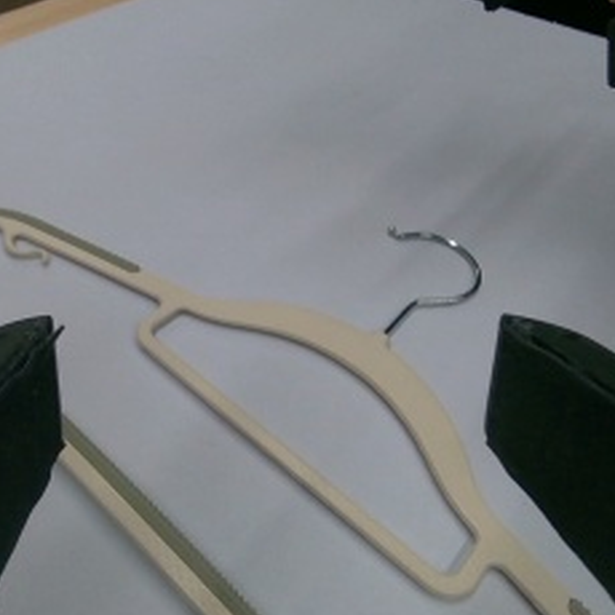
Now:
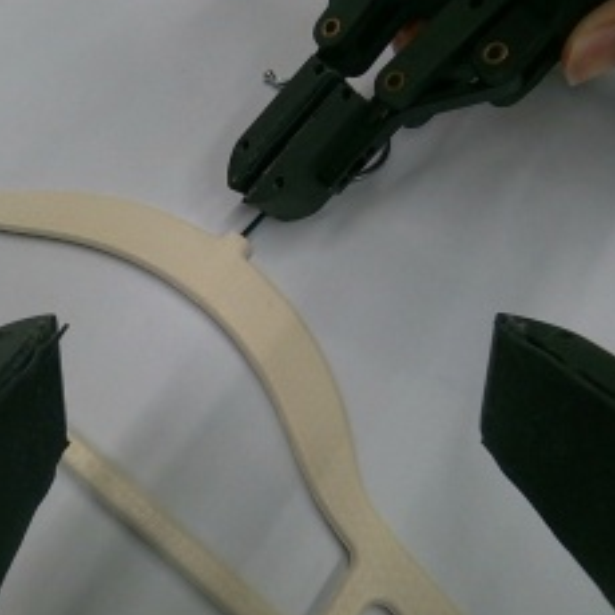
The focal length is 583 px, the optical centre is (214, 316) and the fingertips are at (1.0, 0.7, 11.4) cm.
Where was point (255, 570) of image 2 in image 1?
[412, 540]
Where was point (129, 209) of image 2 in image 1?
[308, 314]
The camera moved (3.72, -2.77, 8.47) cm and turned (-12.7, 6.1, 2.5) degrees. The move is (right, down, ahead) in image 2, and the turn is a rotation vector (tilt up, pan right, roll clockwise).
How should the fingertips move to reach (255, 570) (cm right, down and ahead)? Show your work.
Match in image 1: (412, 540)
Lens distortion: small
Corrected for the turn = (412, 540) rotated by (12.7, -6.1, -2.5) degrees = (342, 390)
Disparity in y = 390 - 570 = -180 px
Pixels from centre = 390 - 316 = 74 px
Depth = (focal length · move down - pixels from centre · move ahead) / disparity = (583 · (-2.77) - 74 · 8.47) / (-180) = (-1614.91 - 626.78) / (-180) = -2241.69 / (-180) = 12.5 cm
Right of the camera = (x - centre x) · depth / focal length = (255 - 214) · 12.5 / 583 = 0.9 cm
Down from the camera = (y - centre y) · depth / focal length = (570 - 316) · 12.5 / 583 = 5.4 cm
From the fingertips = (right, down, depth) - fingertips = (0.9, 5.4, 12.5) - (1.0, 0.7, 11.4) = (-0.1, 4.7, 1.1) cm
Between the fingers? no
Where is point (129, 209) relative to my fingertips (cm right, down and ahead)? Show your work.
Match in image 1: (308, 314)
Lens distortion: small
Corrected for the turn = (308, 314) rotated by (12.7, -6.1, -2.5) degrees = (244, 180)
Disparity in x = 244 - 129 = 115 px
Pixels from centre = 244 - 214 = 30 px
Depth = (focal length · move right - pixels from centre · move ahead) / disparity = (583 · 3.72 - 30 · 8.47) / 115 = (2168.76 - 254.1) / 115 = 1914.66 / 115 = 16.6 cm
Right of the camera = (x - centre x) · depth / focal length = (129 - 214) · 16.6 / 583 = -2.4 cm
Down from the camera = (y - centre y) · depth / focal length = (209 - 316) · 16.6 / 583 = -3.0 cm
From the fingertips = (right, down, depth) - fingertips = (-2.4, -3.0, 16.6) - (1.0, 0.7, 11.4) = (-3.4, -3.7, 5.2) cm
Between the fingers? no
